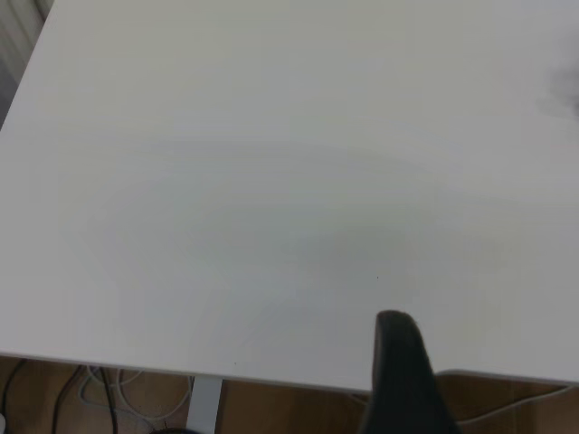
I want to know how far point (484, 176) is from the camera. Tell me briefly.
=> The depth is 54.3 centimeters.
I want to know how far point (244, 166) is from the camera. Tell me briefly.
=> The depth is 55.2 centimeters.
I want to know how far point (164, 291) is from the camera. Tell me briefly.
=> The depth is 49.7 centimeters.
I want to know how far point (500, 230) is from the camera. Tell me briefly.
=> The depth is 51.8 centimeters.
